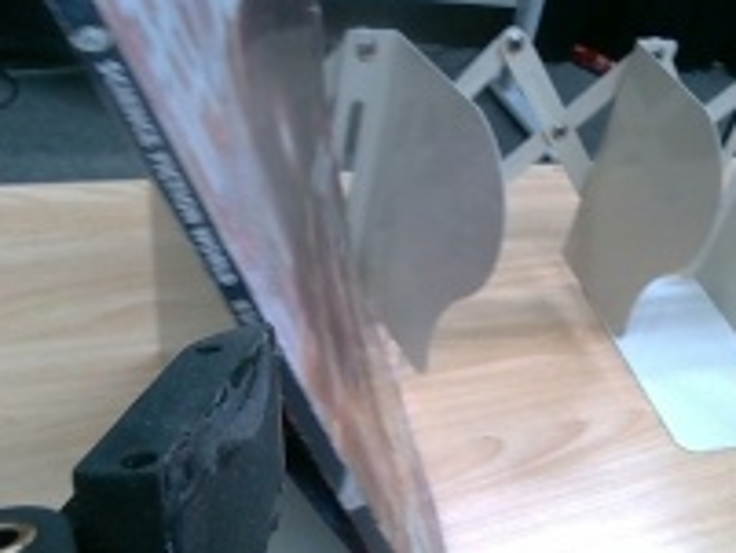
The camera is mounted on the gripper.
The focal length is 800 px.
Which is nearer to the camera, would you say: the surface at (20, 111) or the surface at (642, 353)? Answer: surface at (642, 353)
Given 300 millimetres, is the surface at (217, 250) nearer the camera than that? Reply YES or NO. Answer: YES.
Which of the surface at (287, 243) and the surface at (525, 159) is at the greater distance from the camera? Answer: surface at (525, 159)
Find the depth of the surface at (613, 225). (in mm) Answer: 412
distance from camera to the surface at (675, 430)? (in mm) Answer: 395
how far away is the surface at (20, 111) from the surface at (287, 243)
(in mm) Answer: 1675
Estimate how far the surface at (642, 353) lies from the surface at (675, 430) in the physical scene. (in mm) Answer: 56
